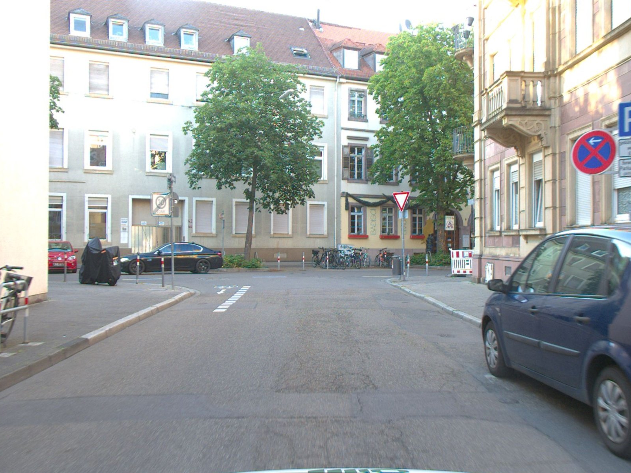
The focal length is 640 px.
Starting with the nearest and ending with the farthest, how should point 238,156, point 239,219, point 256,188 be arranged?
point 238,156
point 256,188
point 239,219

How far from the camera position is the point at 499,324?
7137mm

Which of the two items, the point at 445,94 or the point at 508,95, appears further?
the point at 445,94

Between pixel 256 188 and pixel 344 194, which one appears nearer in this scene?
pixel 256 188

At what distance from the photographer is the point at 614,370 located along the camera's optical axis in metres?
4.69

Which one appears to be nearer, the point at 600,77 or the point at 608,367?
the point at 608,367

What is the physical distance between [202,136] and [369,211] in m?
13.6

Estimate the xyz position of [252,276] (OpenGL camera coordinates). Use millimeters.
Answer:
(-2673, -1615, -27335)

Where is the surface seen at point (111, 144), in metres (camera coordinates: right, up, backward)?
(-11.84, 5.12, -37.14)

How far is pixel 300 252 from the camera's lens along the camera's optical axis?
41724mm

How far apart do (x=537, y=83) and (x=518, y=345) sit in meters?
10.2

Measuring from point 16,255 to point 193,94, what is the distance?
27.3 meters

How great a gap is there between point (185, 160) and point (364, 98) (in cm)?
1325

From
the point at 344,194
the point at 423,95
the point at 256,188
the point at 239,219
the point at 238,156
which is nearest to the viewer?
the point at 238,156

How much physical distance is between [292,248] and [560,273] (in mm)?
35927

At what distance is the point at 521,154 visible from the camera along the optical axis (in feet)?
55.0

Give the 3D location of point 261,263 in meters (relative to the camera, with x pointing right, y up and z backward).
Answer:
(-2.90, -1.38, -34.32)

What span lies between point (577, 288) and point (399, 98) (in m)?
32.8

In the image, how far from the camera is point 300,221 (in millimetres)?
41781

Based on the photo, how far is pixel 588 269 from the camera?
5.29 m

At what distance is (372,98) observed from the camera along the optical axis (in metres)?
44.0

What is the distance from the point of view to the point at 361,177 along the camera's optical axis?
1732 inches

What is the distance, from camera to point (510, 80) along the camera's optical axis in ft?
49.3
